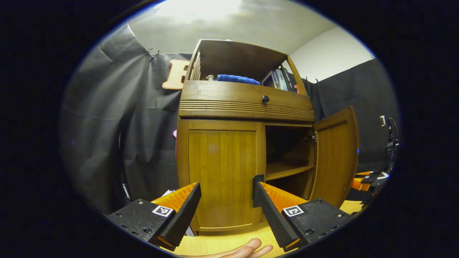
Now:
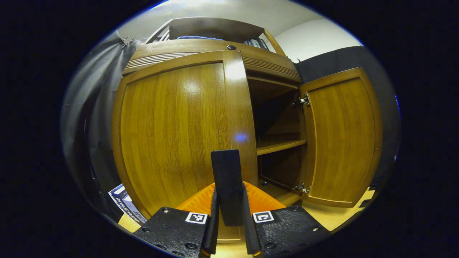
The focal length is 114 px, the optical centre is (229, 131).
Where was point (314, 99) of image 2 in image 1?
[320, 136]
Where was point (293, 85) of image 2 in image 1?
[308, 124]
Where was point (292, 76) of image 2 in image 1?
[308, 117]
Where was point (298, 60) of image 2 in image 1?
[316, 80]
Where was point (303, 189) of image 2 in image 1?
hidden
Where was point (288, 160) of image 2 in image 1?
[297, 180]
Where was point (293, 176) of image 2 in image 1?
[299, 192]
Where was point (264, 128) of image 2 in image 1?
[281, 152]
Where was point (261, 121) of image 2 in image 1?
[279, 146]
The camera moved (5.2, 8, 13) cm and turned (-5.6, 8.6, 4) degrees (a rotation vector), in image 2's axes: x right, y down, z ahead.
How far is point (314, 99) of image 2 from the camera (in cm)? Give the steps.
Same point in image 1: (320, 136)
Lens distortion: too large to triangulate
Depth by eye: about 27.3 cm
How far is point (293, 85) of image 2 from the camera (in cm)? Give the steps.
Same point in image 1: (308, 124)
Lens distortion: too large to triangulate
Depth by eye: about 31.5 cm
